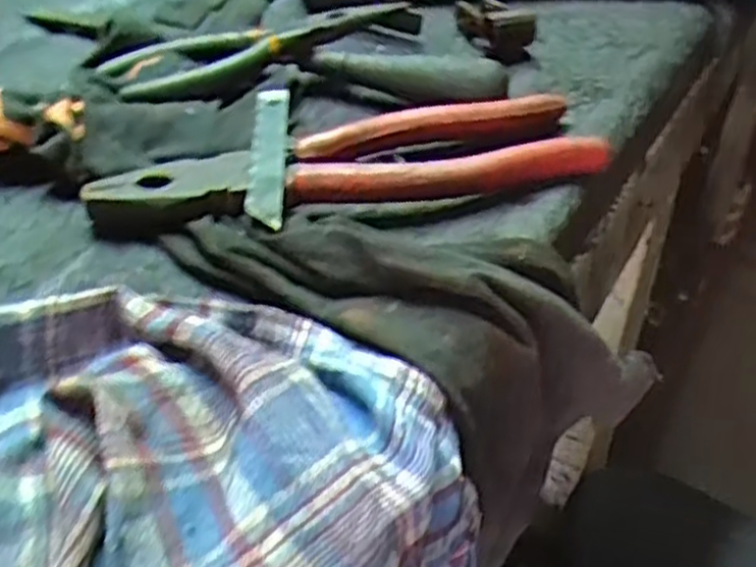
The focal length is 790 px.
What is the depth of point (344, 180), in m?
0.294
